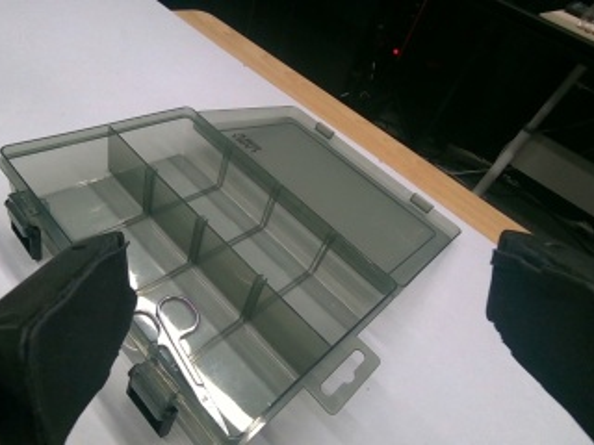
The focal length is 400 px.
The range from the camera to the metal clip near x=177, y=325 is 0.211 metres.
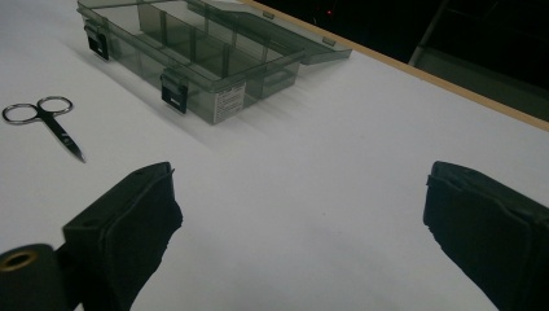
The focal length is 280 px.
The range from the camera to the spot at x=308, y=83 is 0.323 metres.
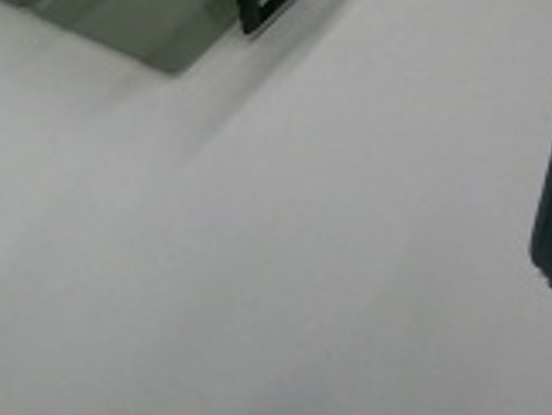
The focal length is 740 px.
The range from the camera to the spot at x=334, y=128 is 0.189 metres.
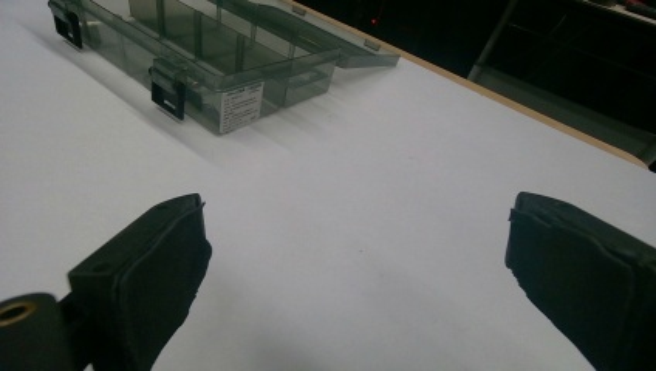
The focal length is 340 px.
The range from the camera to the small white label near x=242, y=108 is 0.215 metres.
